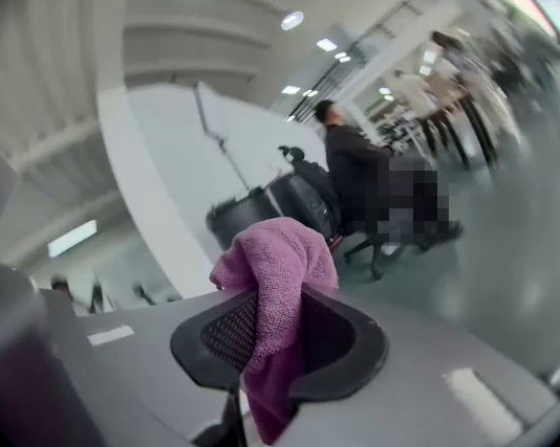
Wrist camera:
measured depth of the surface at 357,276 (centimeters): 120
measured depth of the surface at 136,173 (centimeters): 73
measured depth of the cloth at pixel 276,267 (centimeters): 10
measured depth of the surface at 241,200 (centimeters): 122
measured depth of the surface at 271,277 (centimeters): 10
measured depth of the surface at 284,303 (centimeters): 9
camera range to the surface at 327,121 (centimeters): 96
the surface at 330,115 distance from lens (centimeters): 93
